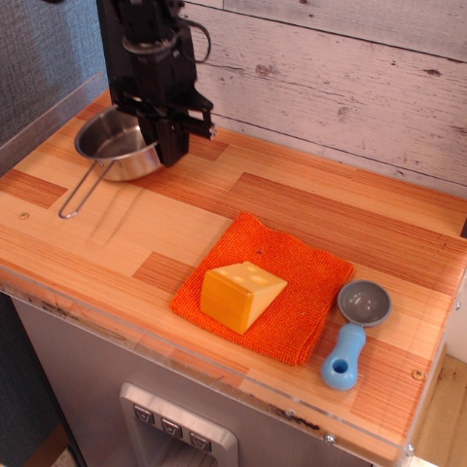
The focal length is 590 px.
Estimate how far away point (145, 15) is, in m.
0.421
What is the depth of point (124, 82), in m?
0.490
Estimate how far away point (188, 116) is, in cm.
48.0
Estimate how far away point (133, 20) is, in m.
0.426
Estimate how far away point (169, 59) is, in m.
0.452
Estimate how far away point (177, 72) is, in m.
0.466
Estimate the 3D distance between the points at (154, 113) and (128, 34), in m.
0.073
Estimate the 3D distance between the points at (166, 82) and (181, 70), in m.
0.019
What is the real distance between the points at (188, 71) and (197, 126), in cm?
4.8
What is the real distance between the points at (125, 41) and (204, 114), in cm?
7.9
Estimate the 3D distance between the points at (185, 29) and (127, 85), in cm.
6.8
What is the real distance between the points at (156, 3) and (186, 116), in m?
0.094
